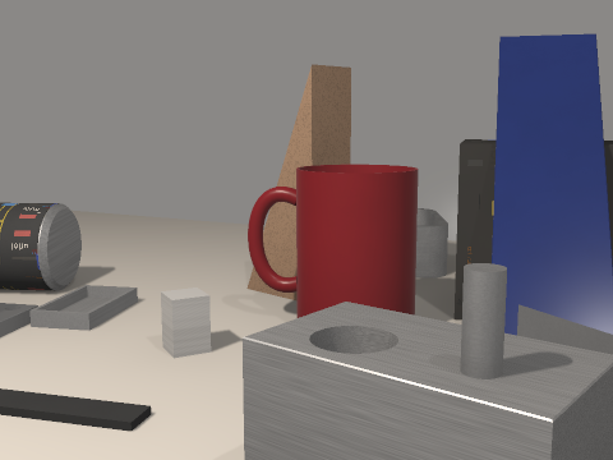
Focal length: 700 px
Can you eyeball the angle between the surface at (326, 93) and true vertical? 0 degrees
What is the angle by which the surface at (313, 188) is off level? 90 degrees
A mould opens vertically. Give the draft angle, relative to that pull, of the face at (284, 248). 0 degrees
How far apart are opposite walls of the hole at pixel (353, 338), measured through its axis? 0.03 m
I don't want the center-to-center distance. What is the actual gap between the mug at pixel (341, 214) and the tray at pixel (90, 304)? 0.10 m
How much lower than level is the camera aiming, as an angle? 9 degrees
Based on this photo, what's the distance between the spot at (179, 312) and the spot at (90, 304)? 0.13 m
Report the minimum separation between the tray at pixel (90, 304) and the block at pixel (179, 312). 0.06 m
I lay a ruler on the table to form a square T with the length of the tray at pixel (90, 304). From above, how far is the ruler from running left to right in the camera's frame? 12 degrees
